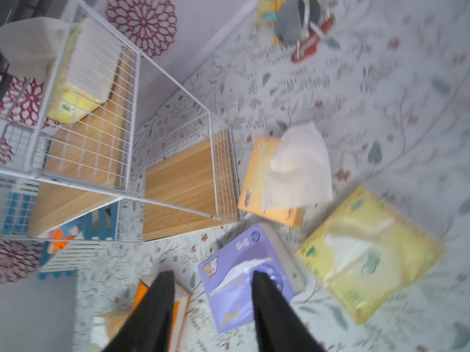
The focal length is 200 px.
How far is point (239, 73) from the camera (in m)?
0.486
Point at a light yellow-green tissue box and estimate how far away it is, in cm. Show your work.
Position in the image: (368, 252)
Edge pixels: (330, 291), (404, 216)
Span in the image = sqrt((404 - 330)^2 + (291 - 216)^2) = 105 px
Real span ≈ 11.7 cm
Distance from the camera = focal length * real span / span in the image = 200 * 11.7 / 105 = 22.3 cm
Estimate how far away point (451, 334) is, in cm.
21.6
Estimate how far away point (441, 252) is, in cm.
21.1
